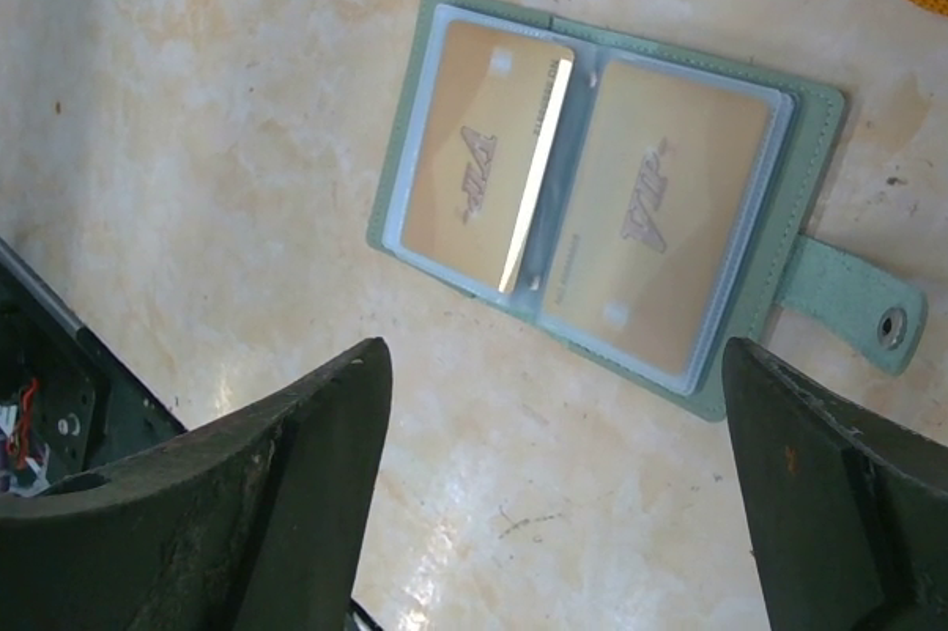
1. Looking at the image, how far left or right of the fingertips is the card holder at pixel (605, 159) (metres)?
Centering the tool tip on the card holder at pixel (605, 159) calls for a sideways translation of 0.014 m to the right.
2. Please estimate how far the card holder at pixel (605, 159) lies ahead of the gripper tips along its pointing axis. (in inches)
The fingertips would draw level with the card holder at pixel (605, 159) after a forward move of 3.2 in.
